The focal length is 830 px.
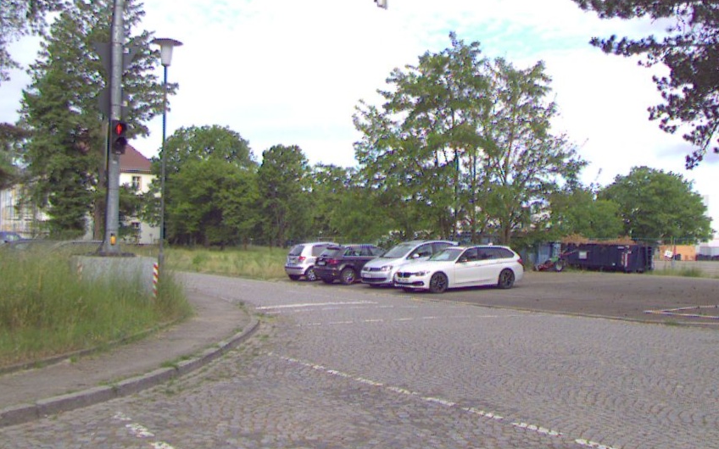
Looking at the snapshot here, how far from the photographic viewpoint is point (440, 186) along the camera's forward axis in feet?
114

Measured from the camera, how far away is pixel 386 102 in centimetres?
3862

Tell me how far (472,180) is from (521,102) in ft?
13.6

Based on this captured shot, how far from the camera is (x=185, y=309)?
15.8m

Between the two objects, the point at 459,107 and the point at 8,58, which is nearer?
the point at 8,58

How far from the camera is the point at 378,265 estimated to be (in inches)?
1124

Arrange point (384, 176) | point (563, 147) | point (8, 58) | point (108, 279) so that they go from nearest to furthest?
1. point (8, 58)
2. point (108, 279)
3. point (384, 176)
4. point (563, 147)

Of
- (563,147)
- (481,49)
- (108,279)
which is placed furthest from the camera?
(563,147)

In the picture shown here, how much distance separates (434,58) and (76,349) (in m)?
29.0

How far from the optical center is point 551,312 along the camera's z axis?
57.4ft

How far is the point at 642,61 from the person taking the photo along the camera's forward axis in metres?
19.2

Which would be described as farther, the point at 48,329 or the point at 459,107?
the point at 459,107

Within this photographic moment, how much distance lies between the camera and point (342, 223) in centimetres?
3875

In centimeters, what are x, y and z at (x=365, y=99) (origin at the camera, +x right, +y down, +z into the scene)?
(25, -558, 3879)

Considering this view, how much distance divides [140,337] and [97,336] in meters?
1.11

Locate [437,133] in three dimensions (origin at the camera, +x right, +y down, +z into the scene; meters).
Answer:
(3.25, -3.70, 35.28)

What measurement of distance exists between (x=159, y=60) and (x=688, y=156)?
15318mm

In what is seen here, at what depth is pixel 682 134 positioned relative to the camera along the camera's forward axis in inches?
961

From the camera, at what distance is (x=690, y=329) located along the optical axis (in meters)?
14.7

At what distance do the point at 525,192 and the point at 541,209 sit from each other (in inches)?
62.1

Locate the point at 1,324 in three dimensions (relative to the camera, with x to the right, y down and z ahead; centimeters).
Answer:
(-435, 117, 999)

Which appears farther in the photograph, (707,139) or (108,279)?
(707,139)

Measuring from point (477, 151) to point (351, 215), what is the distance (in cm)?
808
